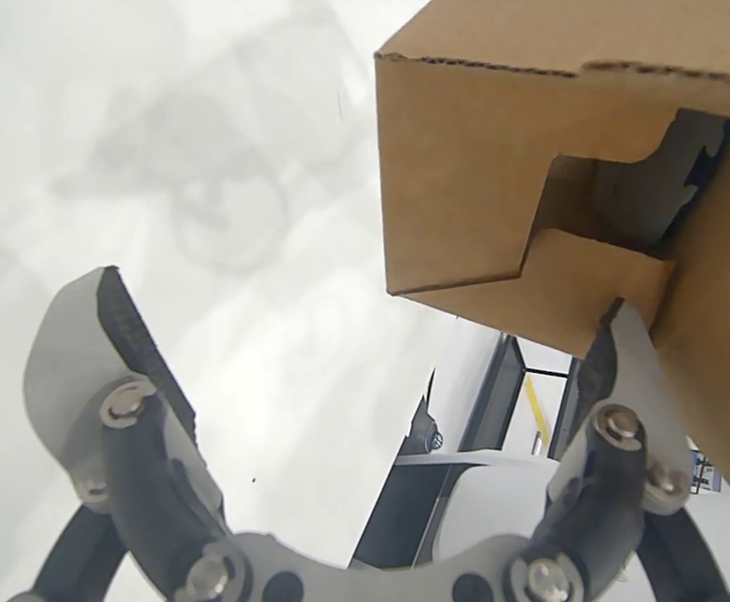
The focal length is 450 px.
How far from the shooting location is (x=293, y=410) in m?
0.323

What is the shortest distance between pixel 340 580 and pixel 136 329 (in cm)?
6.8

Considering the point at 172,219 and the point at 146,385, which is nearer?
the point at 146,385

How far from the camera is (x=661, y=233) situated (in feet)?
0.415

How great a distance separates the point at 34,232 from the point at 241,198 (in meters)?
0.108

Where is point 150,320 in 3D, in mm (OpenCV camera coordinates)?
(-107, 9, 226)

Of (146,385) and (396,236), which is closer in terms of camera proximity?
(146,385)

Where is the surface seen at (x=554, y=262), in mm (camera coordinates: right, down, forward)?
(52, -11, 121)

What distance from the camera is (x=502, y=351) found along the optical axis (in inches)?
89.07

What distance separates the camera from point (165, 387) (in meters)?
0.095

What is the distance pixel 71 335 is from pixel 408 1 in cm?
41.4

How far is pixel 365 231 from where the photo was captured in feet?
1.222

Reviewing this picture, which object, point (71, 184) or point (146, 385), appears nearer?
point (146, 385)

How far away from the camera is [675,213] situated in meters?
0.121

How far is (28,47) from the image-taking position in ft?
0.555

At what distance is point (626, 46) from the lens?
0.077 metres

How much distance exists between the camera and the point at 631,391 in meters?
0.090

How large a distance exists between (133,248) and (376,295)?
22.0 centimetres

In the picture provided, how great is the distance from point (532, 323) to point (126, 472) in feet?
0.367

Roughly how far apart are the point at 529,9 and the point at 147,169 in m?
0.188

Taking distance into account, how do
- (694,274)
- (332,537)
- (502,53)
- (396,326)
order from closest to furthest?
(502,53), (694,274), (332,537), (396,326)

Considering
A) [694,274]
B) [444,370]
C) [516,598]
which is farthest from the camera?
[444,370]

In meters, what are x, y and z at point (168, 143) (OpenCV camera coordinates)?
(-0.099, -0.079, 0.223)
